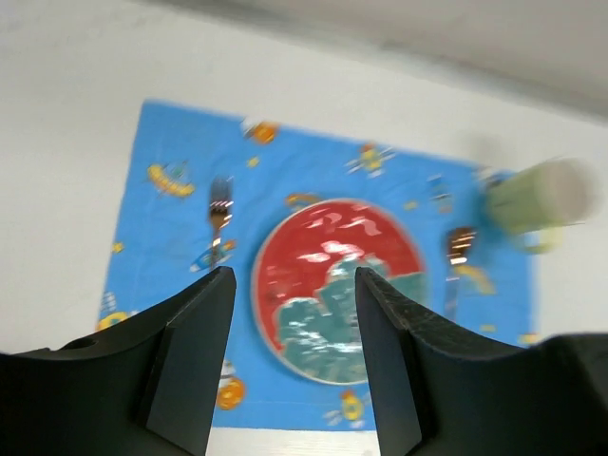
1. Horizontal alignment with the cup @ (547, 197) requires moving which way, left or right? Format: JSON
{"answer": "right"}
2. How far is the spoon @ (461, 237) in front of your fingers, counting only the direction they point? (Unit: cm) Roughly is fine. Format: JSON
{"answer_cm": 23}
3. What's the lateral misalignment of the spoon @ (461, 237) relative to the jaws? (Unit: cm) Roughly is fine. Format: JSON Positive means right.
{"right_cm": 22}
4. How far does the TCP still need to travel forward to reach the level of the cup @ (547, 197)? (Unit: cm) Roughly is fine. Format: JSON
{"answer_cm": 22}
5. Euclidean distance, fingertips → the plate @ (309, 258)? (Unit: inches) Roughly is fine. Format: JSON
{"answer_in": 12}
